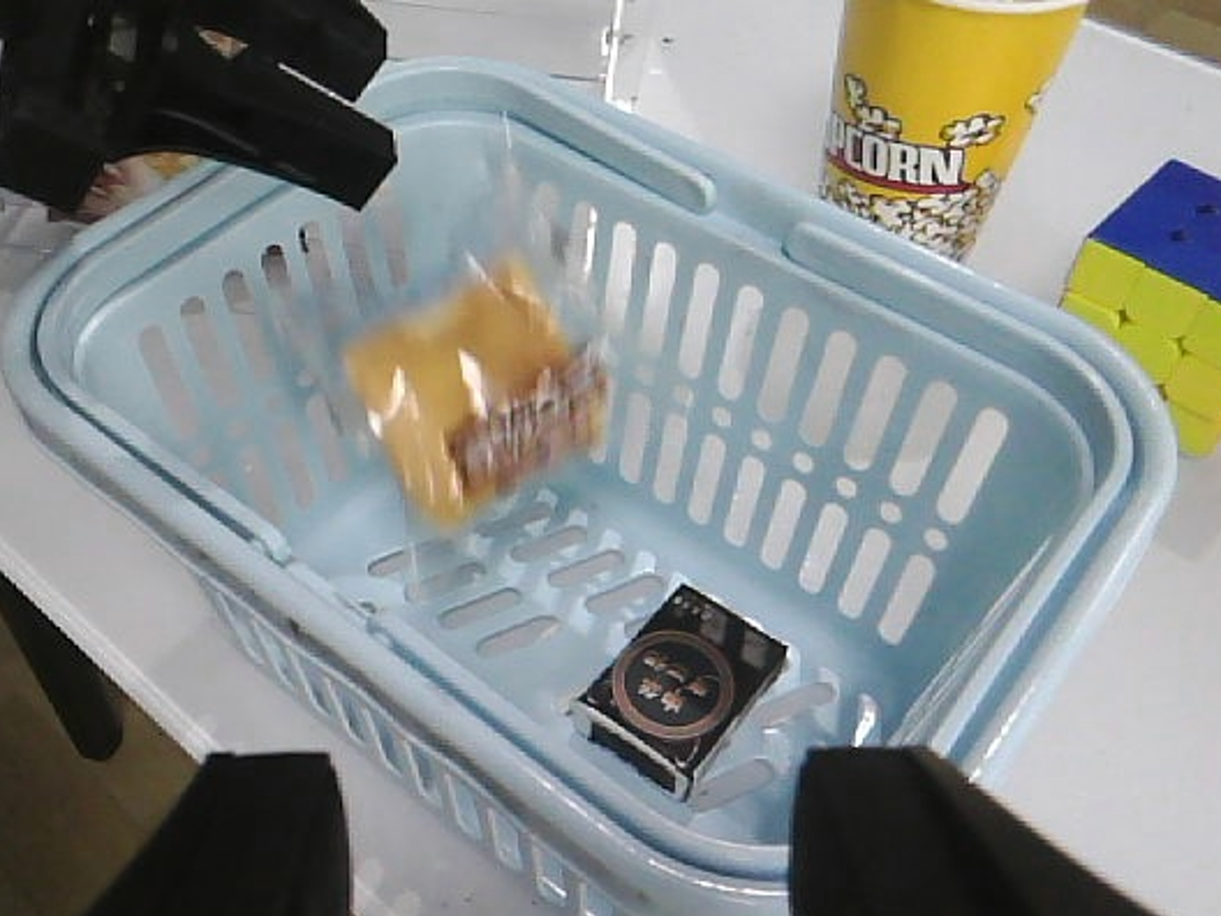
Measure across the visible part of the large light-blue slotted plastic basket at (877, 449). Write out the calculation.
Physical size ≈ 26.0 cm
Edge pixels: (343, 735), (787, 189)
Size in pixels = sqrt((787 - 343)^2 + (735 - 189)^2) = 704 px
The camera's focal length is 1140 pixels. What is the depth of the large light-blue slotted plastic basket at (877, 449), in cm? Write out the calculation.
Depth = focal length * physical size / size in pixels = 1140 * 26.0 / 704 = 42.1 cm
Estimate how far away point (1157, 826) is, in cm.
45.1
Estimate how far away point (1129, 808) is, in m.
0.455
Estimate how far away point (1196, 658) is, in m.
0.499
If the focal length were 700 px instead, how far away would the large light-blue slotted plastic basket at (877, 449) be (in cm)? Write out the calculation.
Depth = focal length * physical size / size in pixels = 700 * 26.0 / 704 = 25.9 cm
